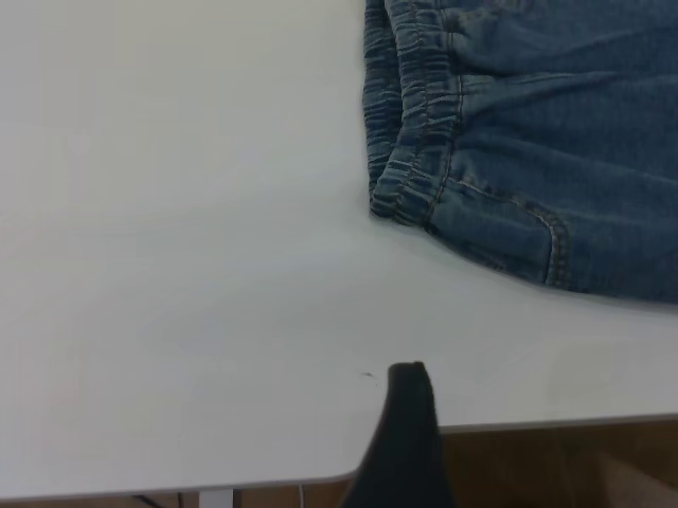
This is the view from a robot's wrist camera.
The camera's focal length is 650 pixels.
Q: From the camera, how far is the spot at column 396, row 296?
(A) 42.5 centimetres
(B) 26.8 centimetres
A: A
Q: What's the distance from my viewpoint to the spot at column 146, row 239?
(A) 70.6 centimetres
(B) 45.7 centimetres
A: B
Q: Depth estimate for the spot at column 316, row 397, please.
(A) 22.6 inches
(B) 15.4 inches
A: B
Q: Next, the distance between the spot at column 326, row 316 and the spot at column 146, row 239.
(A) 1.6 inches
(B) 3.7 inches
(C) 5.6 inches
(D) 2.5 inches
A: C
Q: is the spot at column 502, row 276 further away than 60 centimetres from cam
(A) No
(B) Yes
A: A
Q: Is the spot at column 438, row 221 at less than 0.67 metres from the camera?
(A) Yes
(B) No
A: A
